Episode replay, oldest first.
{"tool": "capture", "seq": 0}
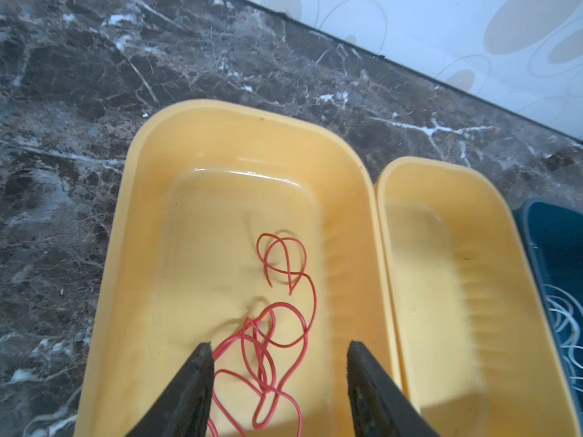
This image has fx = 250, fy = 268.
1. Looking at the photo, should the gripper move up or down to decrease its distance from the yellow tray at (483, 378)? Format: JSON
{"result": "down"}
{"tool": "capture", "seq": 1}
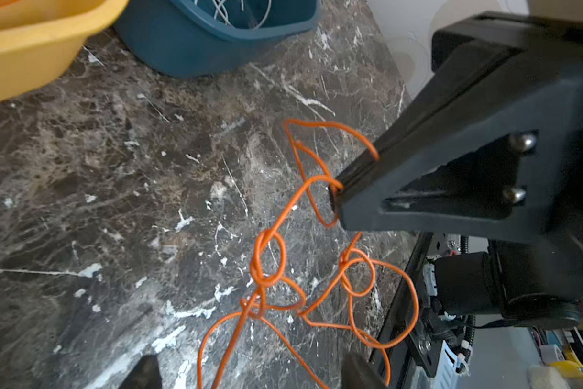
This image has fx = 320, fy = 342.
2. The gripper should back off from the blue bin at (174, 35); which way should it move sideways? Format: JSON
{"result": "right"}
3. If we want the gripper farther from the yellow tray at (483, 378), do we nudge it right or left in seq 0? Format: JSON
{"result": "left"}
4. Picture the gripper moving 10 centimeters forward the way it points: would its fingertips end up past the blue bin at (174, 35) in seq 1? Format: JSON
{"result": false}
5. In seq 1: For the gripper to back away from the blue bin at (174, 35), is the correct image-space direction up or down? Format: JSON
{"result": "down"}
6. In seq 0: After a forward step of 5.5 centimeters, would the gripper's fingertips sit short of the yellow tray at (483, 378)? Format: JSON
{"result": true}
